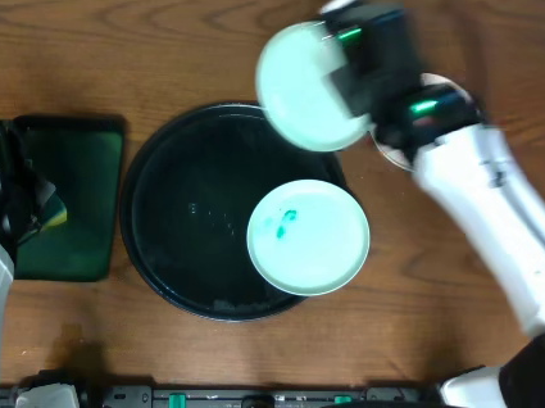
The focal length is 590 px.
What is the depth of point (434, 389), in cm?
69.9
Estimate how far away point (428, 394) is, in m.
0.724
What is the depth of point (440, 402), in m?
0.691
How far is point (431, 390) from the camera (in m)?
0.710
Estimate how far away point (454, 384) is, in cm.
66.1
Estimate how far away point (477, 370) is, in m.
0.693
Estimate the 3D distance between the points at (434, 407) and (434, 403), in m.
0.005
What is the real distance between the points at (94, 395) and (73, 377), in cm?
6.6
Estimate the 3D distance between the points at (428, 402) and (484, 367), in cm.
7.7
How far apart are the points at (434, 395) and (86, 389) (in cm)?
42.1
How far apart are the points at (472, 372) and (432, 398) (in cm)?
5.9
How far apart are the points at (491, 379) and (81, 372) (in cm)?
47.1
